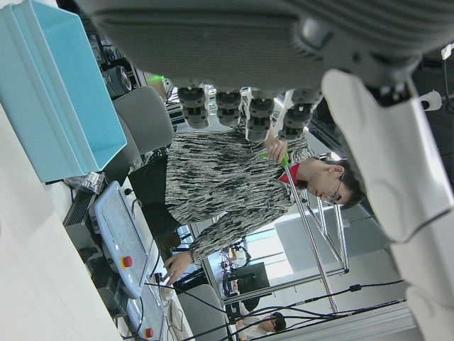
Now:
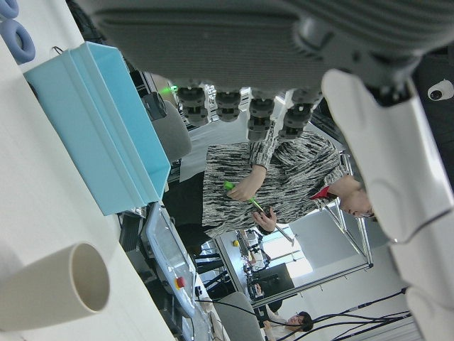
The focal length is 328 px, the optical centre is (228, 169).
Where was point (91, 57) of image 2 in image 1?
[34, 15]
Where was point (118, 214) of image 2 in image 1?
[69, 187]
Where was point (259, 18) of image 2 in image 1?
on the gripper
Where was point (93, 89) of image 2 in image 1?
[33, 48]
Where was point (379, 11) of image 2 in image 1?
on the gripper
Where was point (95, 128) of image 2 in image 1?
[34, 89]
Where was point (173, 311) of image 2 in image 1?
[117, 291]
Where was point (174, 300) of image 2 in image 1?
[120, 279]
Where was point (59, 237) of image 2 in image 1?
out of view
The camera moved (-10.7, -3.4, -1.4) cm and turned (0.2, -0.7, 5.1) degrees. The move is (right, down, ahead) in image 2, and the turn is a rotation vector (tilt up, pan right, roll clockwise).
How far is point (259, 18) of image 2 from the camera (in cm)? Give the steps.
Same point in image 1: it moves with the camera, so can't triangulate
Depth by eye ≈ 7.1 cm
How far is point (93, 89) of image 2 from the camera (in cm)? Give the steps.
Same point in image 1: (33, 48)
Lens distortion: small
Without the rotation = (33, 48) rotated by (-0.2, 0.7, -5.1) degrees = (29, 68)
Disparity in x = 29 − 93 = -64 px
Pixels from centre = 29 − 228 = -199 px
Depth = (focal length × move right − pixels from centre × move ahead) / disparity = (328 × (-10.7) − (-199) × (-1.4)) / (-64) = (-3509.6 − 278.6) / (-64) = -3788.2 / (-64) = 59.2 cm
